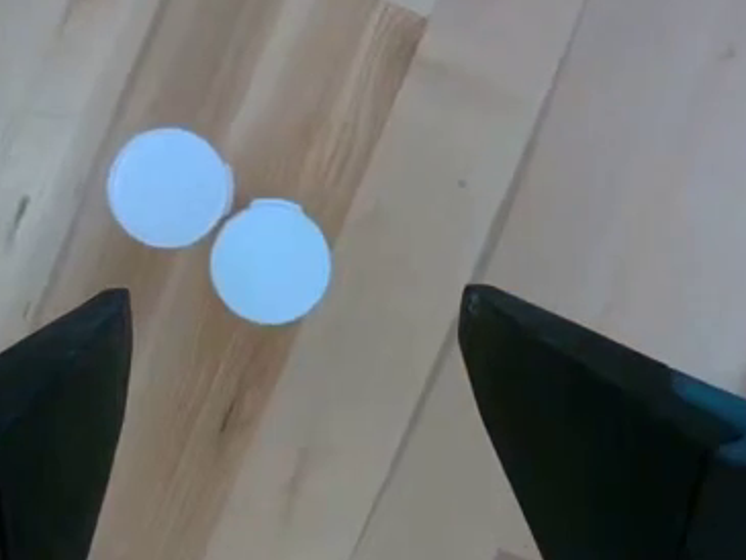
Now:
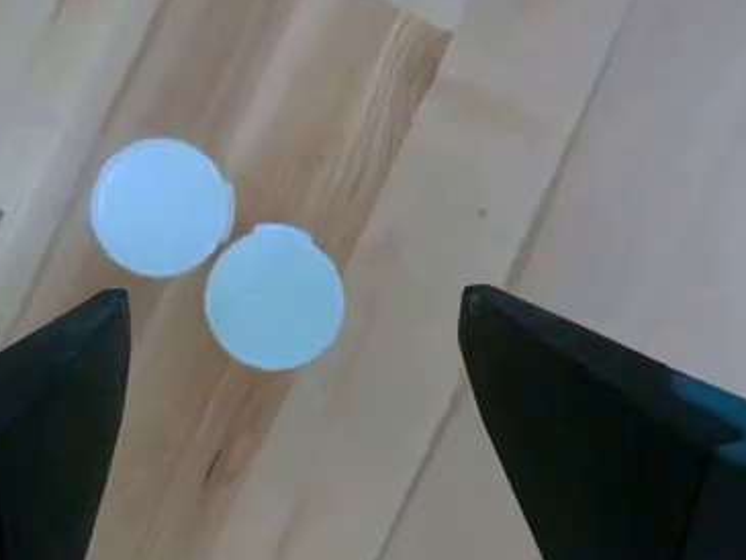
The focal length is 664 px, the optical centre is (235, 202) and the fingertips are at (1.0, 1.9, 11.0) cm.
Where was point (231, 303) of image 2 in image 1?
[234, 269]
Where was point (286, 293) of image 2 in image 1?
[280, 258]
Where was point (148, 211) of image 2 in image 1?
[158, 194]
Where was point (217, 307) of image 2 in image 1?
[221, 273]
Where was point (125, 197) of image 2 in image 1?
[137, 182]
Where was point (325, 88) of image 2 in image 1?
[314, 74]
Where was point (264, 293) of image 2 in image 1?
[261, 258]
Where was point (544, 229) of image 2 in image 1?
[520, 196]
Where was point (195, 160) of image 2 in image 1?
[197, 147]
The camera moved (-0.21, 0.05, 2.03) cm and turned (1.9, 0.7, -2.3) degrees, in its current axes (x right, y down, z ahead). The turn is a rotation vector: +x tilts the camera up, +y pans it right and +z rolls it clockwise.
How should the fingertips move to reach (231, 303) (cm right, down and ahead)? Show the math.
Same point in image 1: (234, 269)
Lens distortion: small
With the camera's turn undone = (234, 269) rotated by (-1.9, -0.7, 2.3) degrees = (223, 291)
Disparity in y = 291 − 303 = -12 px
Pixels from centre = 291 − 202 = 89 px
Depth = (focal length × move down − pixels from centre × move ahead) / disparity = (664 × 0.05 − 89 × 2.03) / (-12) = (33.2 − 180.67) / (-12) = -147.47 / (-12) = 12.3 cm
Right of the camera = (x − centre x) × depth / focal length = (231 − 235) × 12.3 / 664 = -0.1 cm
Down from the camera = (y − centre y) × depth / focal length = (303 − 202) × 12.3 / 664 = 1.9 cm
Offset = (right, down, depth) − fingertips = (-0.1, 1.9, 12.3) − (1.0, 1.9, 11.0) = (-1.1, 0.0, 1.3) cm
Between the fingers? maybe
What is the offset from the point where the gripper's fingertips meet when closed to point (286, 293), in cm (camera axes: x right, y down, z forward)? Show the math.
Same point in image 1: (280, 258)
Lens distortion: small
With the camera's turn undone = (280, 258) rotated by (-1.9, -0.7, 2.3) degrees = (269, 282)
Disparity in x = 269 − 286 = -17 px
Pixels from centre = 269 − 235 = 34 px
Depth = (focal length × move right − pixels from centre × move ahead) / disparity = (664 × (-0.21) − 34 × 2.03) / (-17) = (-139.44 − 69.02) / (-17) = -208.46 / (-17) = 12.3 cm
Right of the camera = (x − centre x) × depth / focal length = (286 − 235) × 12.3 / 664 = 0.9 cm
Down from the camera = (y − centre y) × depth / focal length = (293 − 202) × 12.3 / 664 = 1.7 cm
Offset = (right, down, depth) − fingertips = (0.9, 1.7, 12.3) − (1.0, 1.9, 11.0) = (-0.1, -0.2, 1.3) cm
Between the fingers? maybe
